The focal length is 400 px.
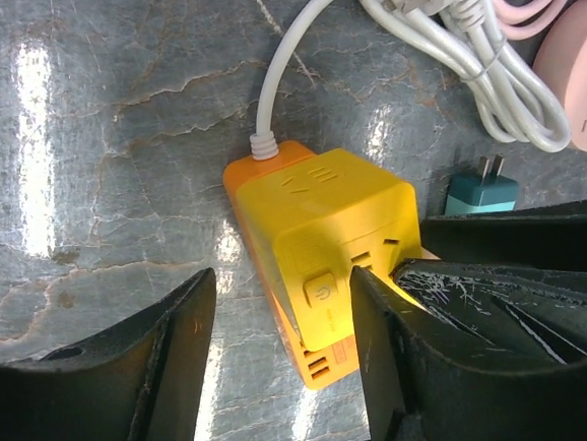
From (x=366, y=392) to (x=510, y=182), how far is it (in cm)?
20.8

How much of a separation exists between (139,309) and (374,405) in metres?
0.160

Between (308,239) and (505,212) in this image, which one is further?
(505,212)

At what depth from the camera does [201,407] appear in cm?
27.2

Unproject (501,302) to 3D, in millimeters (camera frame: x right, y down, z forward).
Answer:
(71, 28, 136)

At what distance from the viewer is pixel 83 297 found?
211 mm

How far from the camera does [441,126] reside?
0.847 ft

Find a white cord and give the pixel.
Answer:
(279, 75)

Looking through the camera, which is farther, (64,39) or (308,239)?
(64,39)

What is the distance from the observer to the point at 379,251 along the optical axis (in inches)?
6.13

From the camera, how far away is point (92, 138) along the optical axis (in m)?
0.184

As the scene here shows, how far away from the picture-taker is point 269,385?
289 millimetres

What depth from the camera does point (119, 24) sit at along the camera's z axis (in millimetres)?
171

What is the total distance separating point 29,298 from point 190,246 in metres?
0.085

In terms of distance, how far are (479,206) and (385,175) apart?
13.4cm

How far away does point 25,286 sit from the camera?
19.7 centimetres

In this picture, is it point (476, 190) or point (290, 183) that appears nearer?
point (290, 183)

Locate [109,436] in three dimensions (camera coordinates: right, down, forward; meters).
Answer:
(-0.029, 0.034, 0.062)
